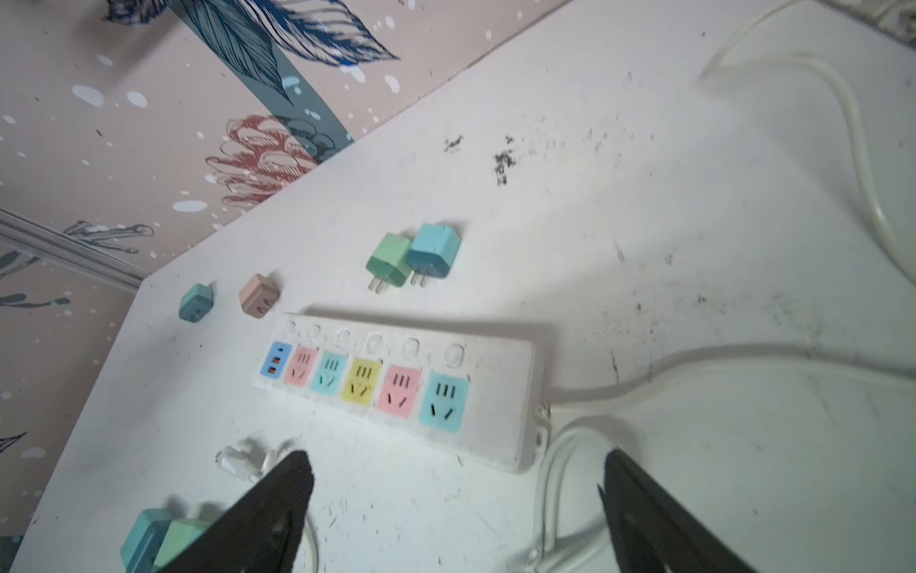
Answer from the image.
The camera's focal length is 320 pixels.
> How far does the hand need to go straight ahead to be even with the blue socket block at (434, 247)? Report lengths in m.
0.228 m.
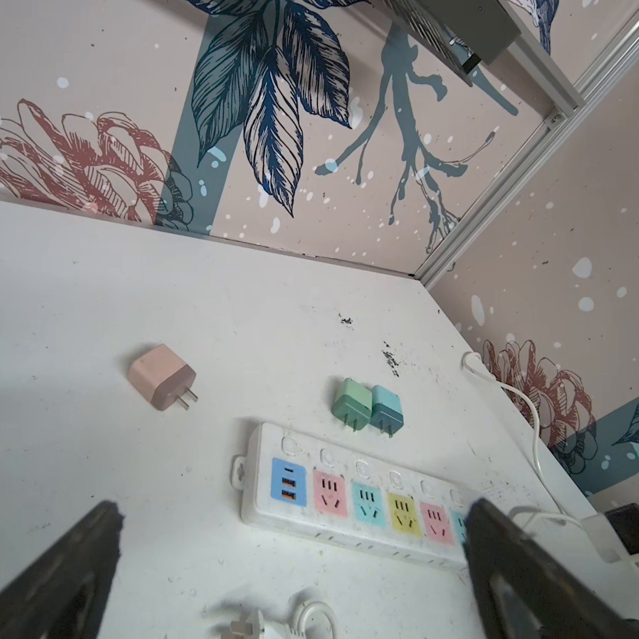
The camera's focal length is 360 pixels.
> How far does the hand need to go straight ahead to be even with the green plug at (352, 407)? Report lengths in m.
0.267 m.
